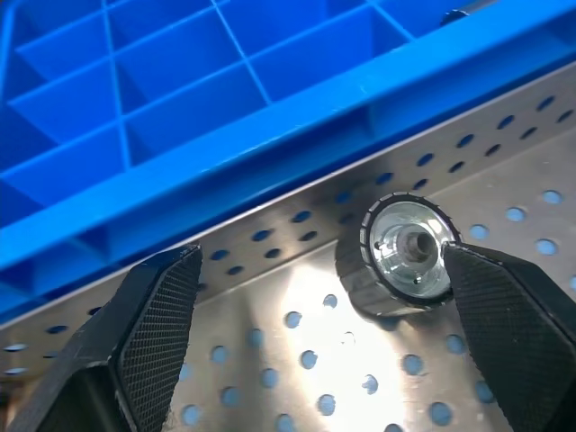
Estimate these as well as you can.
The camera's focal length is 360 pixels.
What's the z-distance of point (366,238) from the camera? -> 0.119 metres.
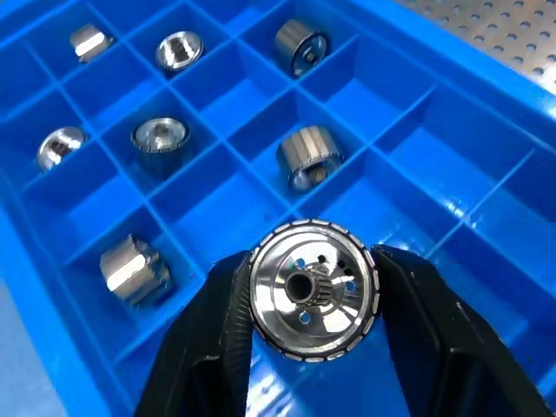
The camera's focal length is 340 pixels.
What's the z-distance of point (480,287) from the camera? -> 0.163 metres.
